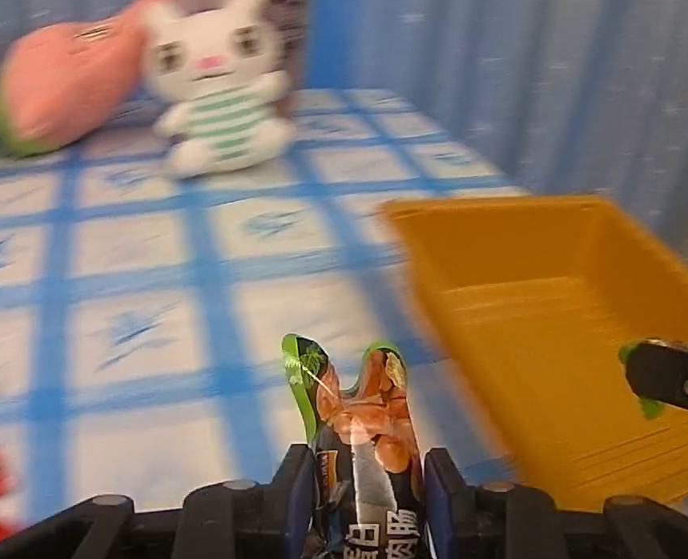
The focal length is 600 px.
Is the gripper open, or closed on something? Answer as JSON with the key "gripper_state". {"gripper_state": "closed on something"}
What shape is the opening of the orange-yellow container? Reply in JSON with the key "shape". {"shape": "rectangular"}
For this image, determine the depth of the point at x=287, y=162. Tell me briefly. Looks like 24.1 in.
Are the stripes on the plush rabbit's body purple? No, the stripes on the rabbit's body are green.
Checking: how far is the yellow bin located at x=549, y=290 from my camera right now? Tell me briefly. The yellow bin located at x=549, y=290 sits about 18.5 in away.
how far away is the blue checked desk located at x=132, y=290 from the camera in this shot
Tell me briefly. Looks like 16.4 in.
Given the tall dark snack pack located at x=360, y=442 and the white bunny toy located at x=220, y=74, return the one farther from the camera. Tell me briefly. the white bunny toy
